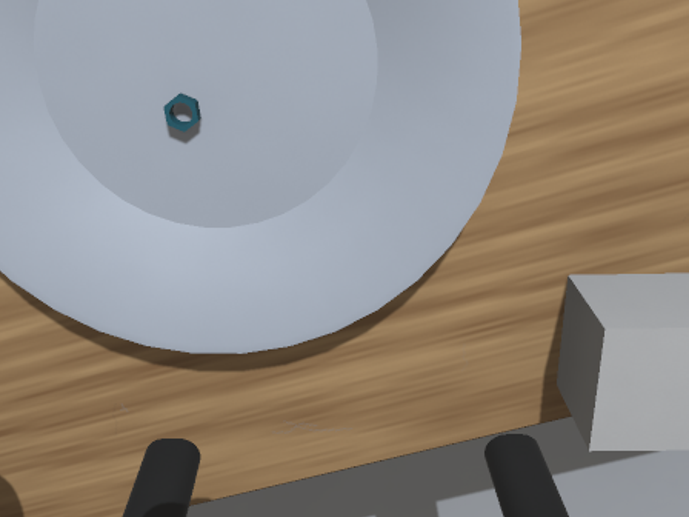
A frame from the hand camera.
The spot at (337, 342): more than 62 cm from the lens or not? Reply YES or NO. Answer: NO
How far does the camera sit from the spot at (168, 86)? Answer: 22.2 cm
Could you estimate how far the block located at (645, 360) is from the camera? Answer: 21.9 cm
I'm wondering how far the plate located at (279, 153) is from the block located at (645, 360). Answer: 12.7 cm
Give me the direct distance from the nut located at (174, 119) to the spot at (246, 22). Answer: 3.6 cm
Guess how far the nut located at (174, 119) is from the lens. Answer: 22.3 cm
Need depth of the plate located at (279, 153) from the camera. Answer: 23.0 cm
